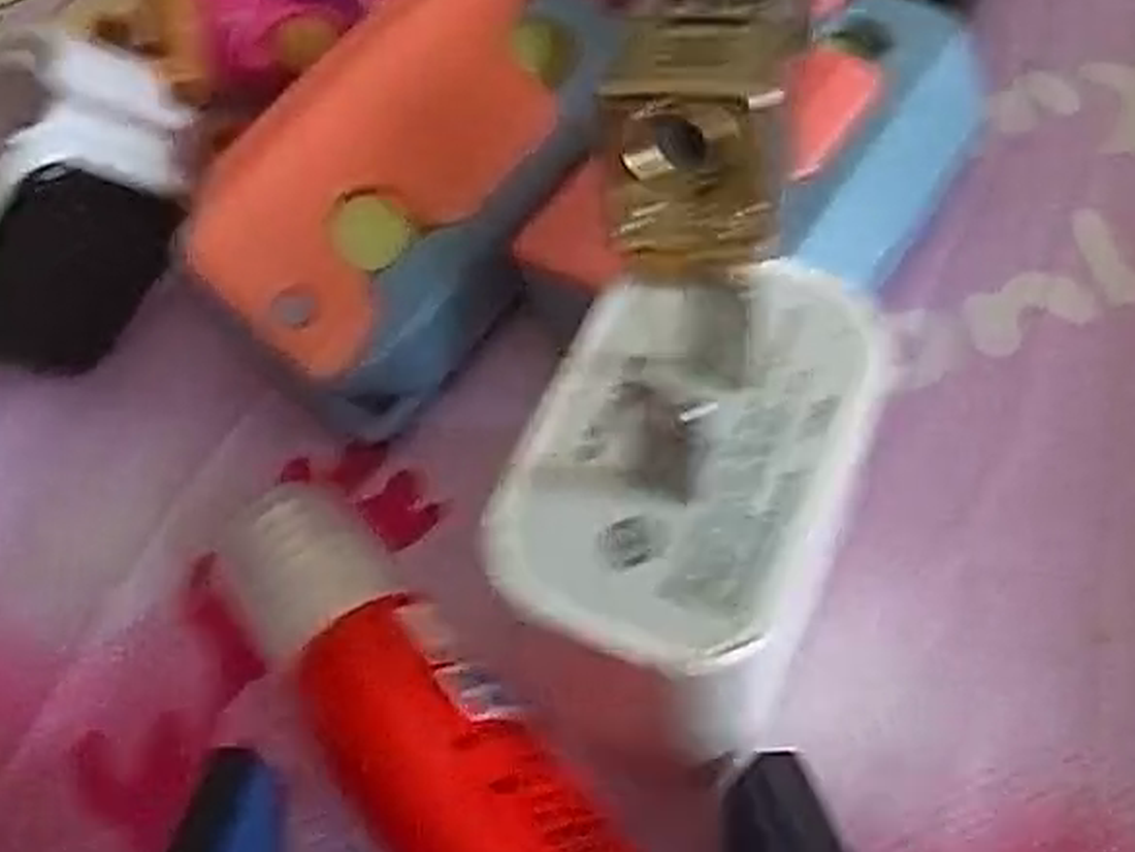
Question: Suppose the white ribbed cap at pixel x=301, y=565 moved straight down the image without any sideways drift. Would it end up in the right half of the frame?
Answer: no

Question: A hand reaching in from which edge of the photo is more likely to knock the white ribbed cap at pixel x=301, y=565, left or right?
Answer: left

